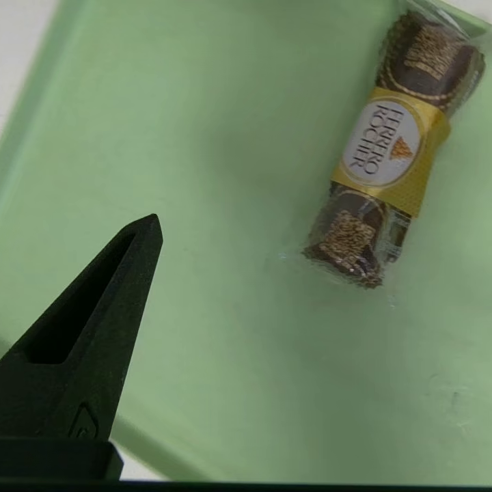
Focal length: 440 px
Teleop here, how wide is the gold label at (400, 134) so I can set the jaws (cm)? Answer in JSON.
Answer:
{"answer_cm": 3.5}
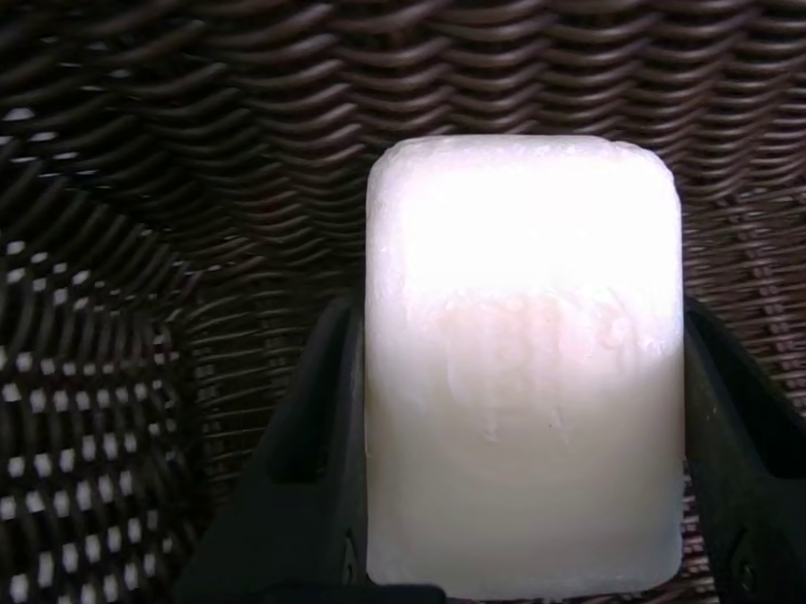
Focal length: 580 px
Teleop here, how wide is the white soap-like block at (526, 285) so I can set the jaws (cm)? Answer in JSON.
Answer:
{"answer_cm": 6.1}
